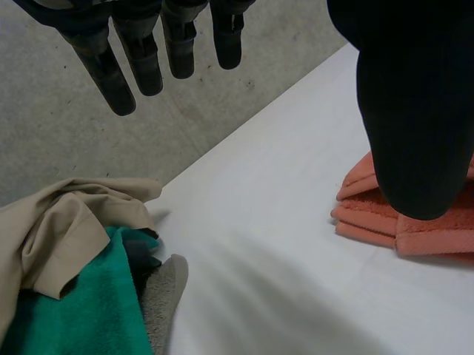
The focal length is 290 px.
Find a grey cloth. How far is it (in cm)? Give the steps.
Pixel: (167, 282)
Opposite edges: (141, 297), (175, 307)
Apparent size = √((175 - 141)² + (307 - 297)²) = 35 px
True size ≈ 3.6 cm
Distance from the camera = focal length · true size / apparent size = 290 · 3.6 / 35 = 29.8 cm
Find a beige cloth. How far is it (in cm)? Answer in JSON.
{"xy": [53, 233], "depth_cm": 27.4}
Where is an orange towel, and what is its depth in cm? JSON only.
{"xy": [364, 214], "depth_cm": 25.6}
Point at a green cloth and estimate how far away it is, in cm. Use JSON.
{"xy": [98, 319], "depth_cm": 23.3}
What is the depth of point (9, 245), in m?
0.25
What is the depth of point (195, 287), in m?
0.32
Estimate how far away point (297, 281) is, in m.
0.25
